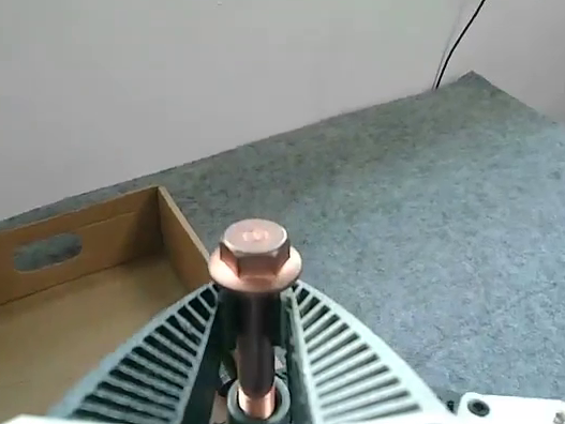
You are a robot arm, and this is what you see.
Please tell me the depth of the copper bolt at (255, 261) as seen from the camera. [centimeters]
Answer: Roughly 10.3 cm
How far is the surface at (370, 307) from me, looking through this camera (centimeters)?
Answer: Roughly 37.0 cm
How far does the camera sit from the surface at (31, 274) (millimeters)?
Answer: Roughly 336 mm
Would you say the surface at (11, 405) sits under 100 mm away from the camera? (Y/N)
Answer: N
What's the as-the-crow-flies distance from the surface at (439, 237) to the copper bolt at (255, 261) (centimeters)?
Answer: Roughly 37.0 cm
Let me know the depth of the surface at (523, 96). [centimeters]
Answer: Roughly 77.3 cm
